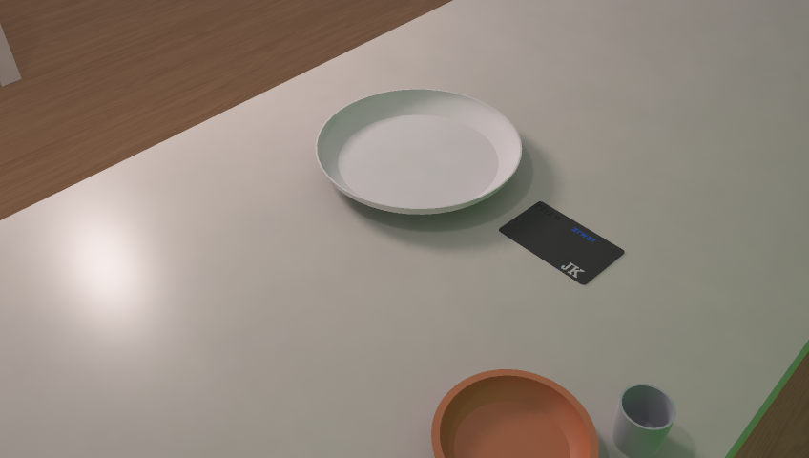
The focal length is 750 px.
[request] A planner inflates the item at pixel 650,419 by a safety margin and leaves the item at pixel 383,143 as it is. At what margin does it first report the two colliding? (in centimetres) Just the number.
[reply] 20
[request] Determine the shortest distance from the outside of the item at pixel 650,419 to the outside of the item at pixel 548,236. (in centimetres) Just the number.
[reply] 12
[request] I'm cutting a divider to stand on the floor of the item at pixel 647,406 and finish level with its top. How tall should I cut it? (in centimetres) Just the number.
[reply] 3
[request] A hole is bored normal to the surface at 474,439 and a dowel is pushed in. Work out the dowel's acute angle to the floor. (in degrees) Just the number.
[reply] 90
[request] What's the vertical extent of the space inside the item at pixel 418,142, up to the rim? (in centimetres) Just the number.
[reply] 2
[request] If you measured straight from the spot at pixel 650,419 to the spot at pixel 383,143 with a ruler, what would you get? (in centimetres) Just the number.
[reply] 34
